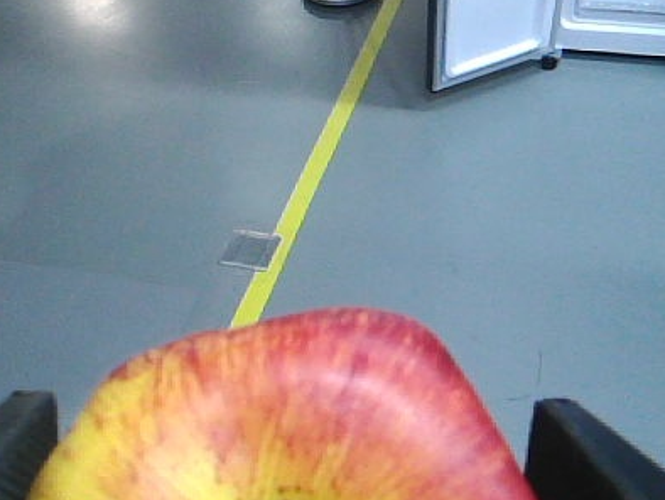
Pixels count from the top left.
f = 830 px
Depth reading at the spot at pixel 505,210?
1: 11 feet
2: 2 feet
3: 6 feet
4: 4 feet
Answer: 3: 6 feet
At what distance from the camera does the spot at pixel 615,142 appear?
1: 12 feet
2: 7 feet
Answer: 2: 7 feet
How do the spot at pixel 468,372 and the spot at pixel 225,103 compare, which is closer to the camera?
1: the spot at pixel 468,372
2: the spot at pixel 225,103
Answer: 1: the spot at pixel 468,372
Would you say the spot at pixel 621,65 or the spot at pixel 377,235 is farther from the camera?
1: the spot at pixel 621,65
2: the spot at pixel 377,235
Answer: 1: the spot at pixel 621,65
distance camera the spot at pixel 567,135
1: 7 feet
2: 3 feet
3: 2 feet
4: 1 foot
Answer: 1: 7 feet
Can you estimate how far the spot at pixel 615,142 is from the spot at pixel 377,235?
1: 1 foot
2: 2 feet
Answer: 2: 2 feet
